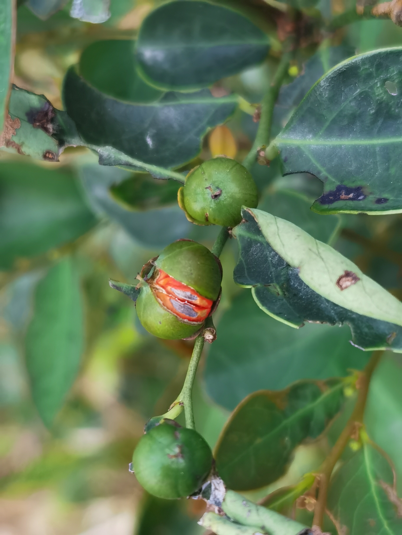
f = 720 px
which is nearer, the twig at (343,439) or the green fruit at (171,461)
The closer one is the green fruit.
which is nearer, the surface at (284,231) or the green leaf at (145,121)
The closer one is the surface at (284,231).
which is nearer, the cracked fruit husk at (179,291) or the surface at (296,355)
The closer one is the cracked fruit husk at (179,291).
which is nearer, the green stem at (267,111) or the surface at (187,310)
The closer one is the surface at (187,310).
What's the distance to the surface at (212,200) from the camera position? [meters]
Around 0.099 meters.
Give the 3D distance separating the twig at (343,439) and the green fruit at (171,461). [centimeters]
Close to 4.6 centimeters.
